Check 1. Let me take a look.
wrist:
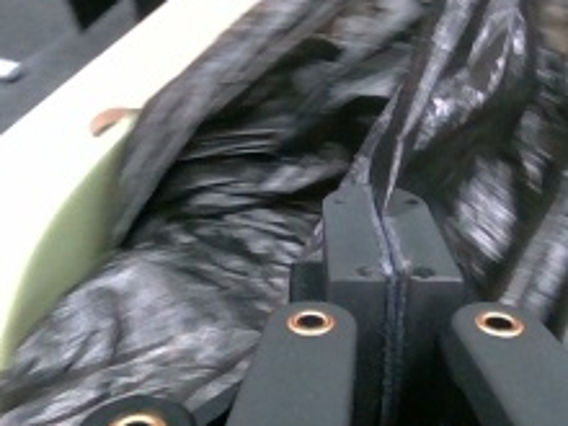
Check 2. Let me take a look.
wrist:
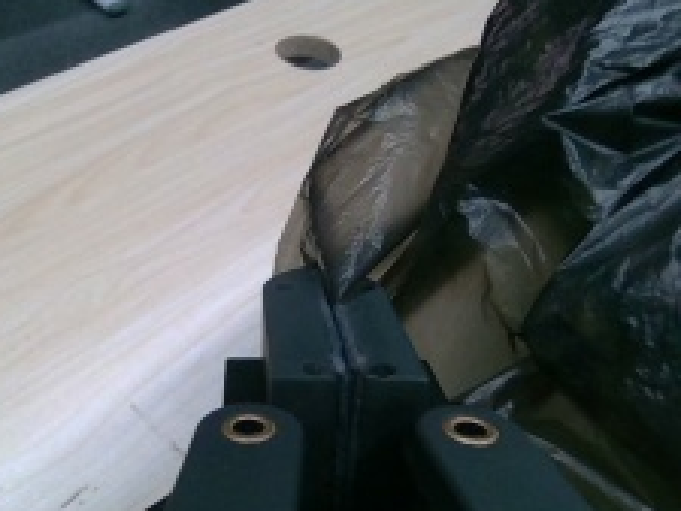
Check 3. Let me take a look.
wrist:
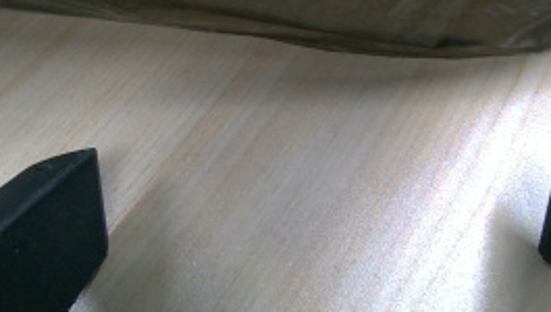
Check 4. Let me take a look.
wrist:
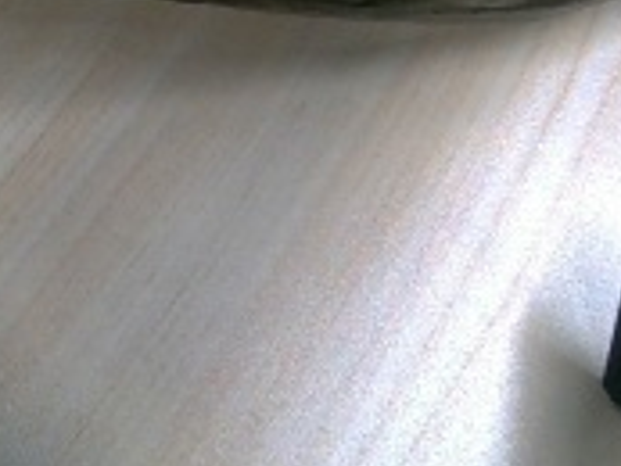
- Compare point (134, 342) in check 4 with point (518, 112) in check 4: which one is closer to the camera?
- Point (134, 342) in check 4
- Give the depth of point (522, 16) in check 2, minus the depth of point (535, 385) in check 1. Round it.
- 11 cm
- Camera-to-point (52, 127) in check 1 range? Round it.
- 52 cm
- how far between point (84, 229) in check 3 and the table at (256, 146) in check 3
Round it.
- 4 cm
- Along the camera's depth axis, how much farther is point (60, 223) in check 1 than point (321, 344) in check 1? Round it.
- 11 cm
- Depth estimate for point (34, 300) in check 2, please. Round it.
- 30 cm
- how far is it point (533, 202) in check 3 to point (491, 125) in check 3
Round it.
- 2 cm
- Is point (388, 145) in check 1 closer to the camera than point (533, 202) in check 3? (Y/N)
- N
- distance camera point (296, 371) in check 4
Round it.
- 10 cm
